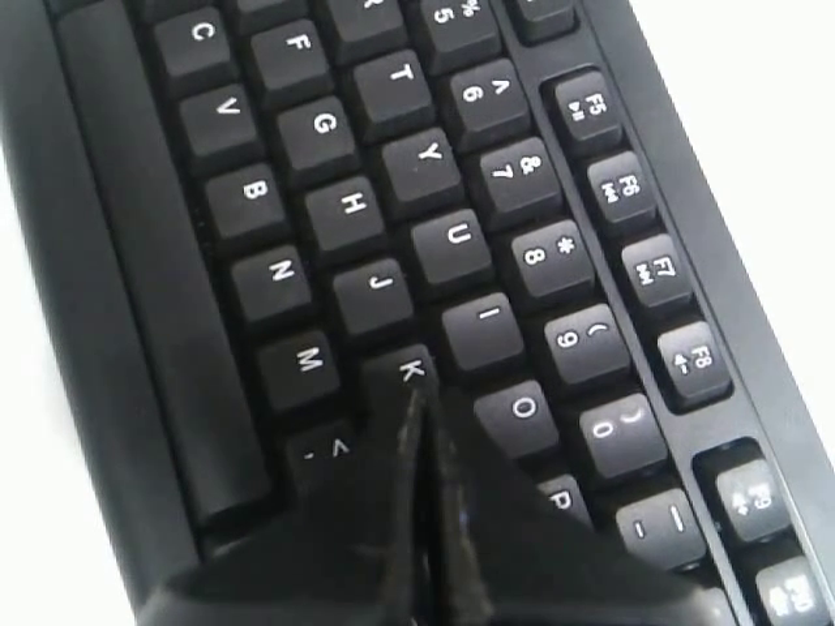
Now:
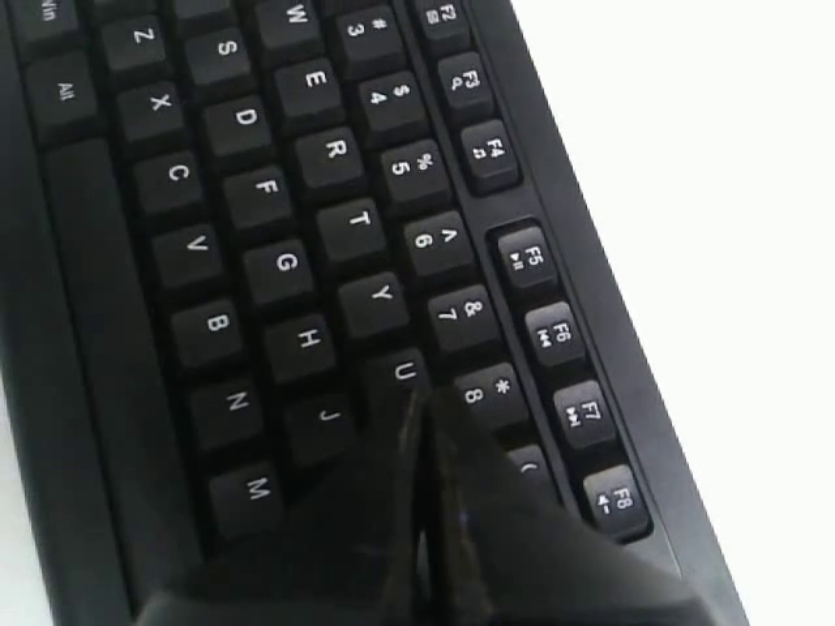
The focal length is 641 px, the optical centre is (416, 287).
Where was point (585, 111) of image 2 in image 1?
out of view
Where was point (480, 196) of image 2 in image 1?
[533, 44]
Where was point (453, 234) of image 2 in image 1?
[505, 84]
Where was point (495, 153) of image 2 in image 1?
out of view
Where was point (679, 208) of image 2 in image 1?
[747, 60]
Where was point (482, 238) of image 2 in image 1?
[536, 89]
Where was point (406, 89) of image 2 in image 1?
out of view
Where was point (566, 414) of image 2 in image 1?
[637, 271]
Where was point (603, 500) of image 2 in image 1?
[680, 360]
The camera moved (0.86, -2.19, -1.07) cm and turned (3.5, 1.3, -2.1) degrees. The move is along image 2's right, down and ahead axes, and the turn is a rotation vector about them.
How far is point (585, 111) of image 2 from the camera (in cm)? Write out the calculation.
In image 1: out of view, so can't triangulate
Estimated depth ≈ 18.4 cm
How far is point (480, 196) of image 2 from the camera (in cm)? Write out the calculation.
In image 1: (533, 44)
Lens distortion: small
With the camera's turn undone = (533, 44) rotated by (-3.5, -1.3, 2.1) degrees = (524, 93)
Parallax in y = 93 - 196 = -103 px
Pixels from centre = 93 - 287 = -194 px
Depth = (focal length × move down - pixels from centre × move ahead) / parallax = (641 × (-2.19) - (-194) × (-1.07)) / (-103) = (-1403.79 - 207.58) / (-103) = -1611.37 / (-103) = 15.6 cm
